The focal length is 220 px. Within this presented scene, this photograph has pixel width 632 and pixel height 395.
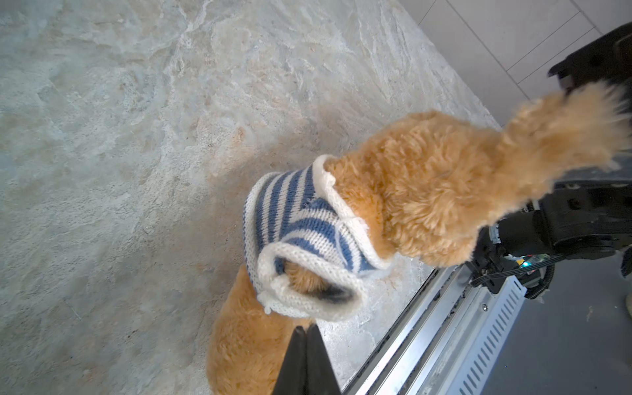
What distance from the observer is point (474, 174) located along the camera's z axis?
4.48 inches

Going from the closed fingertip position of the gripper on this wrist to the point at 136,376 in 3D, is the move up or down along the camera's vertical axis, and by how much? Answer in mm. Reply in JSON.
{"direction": "down", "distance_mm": 92}

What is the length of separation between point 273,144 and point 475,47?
58.4cm

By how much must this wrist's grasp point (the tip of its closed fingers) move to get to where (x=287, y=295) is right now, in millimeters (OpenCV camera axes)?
(-9, -9, 22)

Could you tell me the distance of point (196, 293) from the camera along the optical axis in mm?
236

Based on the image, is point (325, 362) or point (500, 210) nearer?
point (325, 362)

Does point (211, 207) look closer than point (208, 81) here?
Yes

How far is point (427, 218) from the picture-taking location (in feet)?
0.40

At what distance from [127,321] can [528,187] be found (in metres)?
0.32

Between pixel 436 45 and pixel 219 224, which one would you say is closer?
pixel 219 224

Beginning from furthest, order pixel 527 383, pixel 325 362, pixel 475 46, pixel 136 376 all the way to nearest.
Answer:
pixel 475 46 > pixel 527 383 > pixel 136 376 > pixel 325 362

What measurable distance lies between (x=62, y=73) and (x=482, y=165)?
42.7 cm

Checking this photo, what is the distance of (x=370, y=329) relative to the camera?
28.3 centimetres

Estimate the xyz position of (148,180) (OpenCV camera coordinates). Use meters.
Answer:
(-0.181, -0.033, 0.256)

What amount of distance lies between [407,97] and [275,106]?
0.928 ft

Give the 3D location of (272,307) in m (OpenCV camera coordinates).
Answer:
(-0.020, 0.056, 0.136)

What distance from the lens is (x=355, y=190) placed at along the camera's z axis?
13.4 centimetres

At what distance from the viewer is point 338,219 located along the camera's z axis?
0.12 m

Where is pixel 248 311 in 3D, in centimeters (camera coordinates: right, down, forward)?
(-4.0, 6.6, 15.4)

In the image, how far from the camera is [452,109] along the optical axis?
48.5cm

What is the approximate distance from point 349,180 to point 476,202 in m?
0.07

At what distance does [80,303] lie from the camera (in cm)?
20.6

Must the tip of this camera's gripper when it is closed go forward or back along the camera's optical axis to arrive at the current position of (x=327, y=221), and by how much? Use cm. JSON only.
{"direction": "forward", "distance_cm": 2.9}

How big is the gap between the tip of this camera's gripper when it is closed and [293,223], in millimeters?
59

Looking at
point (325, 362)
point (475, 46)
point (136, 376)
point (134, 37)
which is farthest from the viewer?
point (475, 46)

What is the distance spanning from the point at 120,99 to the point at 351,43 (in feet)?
1.35

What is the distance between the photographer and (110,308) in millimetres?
211
